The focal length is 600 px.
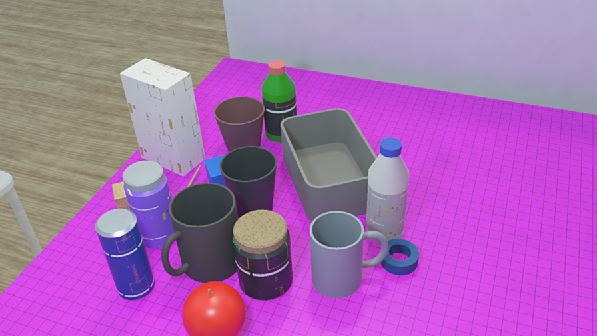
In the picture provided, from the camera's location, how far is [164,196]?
0.869m

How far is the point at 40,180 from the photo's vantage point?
2446 millimetres

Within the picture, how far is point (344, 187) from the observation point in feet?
2.992

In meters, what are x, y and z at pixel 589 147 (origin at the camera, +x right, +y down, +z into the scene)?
(0.520, -0.036, 1.071)

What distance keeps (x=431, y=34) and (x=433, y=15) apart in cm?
4.1

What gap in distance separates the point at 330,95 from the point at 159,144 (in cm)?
38.3

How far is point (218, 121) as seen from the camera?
1.053m

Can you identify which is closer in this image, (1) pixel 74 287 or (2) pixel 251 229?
(2) pixel 251 229

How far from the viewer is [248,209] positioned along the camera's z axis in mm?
932

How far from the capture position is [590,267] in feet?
2.815

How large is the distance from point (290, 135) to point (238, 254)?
0.337 metres

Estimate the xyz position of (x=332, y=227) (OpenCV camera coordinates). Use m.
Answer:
(0.047, 0.083, 0.841)

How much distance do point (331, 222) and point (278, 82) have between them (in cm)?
32.4

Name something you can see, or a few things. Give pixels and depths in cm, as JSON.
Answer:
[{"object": "jar", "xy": [149, 201], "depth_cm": 85.4}, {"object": "bin", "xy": [327, 161], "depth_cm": 106.5}, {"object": "mug", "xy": [342, 263], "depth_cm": 78.8}]

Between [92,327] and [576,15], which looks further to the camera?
[576,15]

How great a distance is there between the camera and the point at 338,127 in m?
1.087

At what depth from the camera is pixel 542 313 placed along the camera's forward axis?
0.799 metres

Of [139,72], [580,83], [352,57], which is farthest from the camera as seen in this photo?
[352,57]
